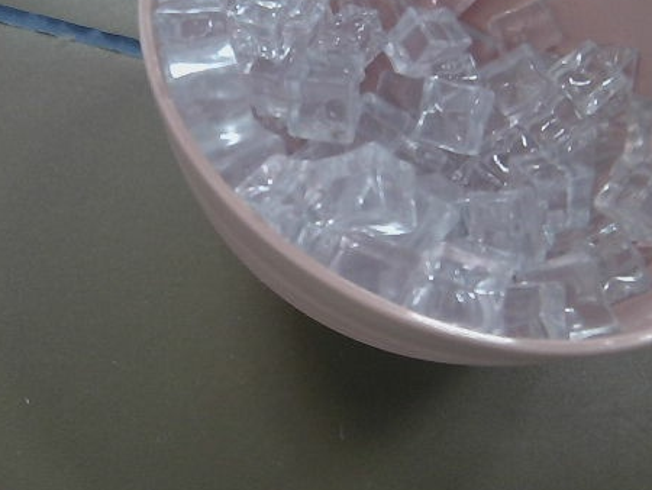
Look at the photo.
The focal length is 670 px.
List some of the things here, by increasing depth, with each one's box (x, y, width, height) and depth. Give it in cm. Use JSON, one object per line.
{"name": "clear plastic ice cube", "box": [587, 223, 65, 80], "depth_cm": 21.8}
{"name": "clear plastic ice cube", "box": [287, 52, 77, 92], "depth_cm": 22.5}
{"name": "clear plastic ice cube", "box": [549, 41, 90, 76], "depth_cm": 25.3}
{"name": "clear plastic ice cube", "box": [411, 78, 83, 76], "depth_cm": 25.7}
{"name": "clear plastic ice cube", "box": [480, 43, 79, 82], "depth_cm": 26.2}
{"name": "clear plastic ice cube", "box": [384, 7, 87, 71], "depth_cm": 26.5}

